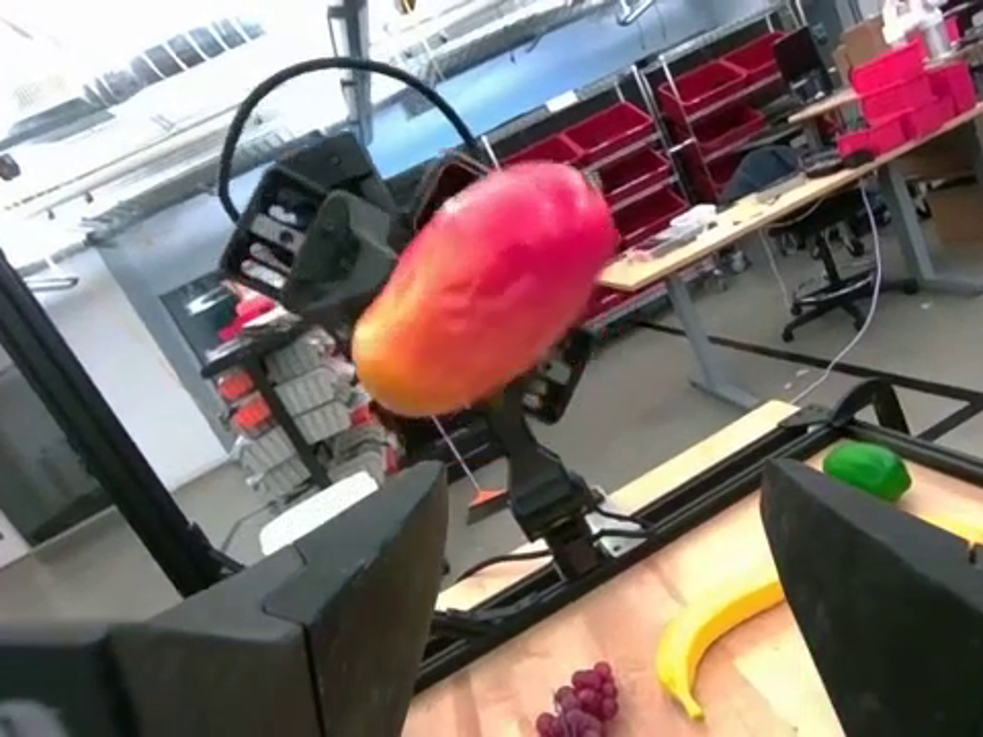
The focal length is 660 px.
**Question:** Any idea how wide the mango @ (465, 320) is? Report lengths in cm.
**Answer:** 5.9 centimetres.

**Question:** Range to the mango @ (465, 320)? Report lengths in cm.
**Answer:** 21.8 centimetres.

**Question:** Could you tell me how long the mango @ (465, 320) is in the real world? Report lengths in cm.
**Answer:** 10.7 centimetres.

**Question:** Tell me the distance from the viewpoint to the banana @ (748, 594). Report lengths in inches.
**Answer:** 24.1 inches.

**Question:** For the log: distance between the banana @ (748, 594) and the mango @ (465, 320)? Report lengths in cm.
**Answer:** 50.3 centimetres.

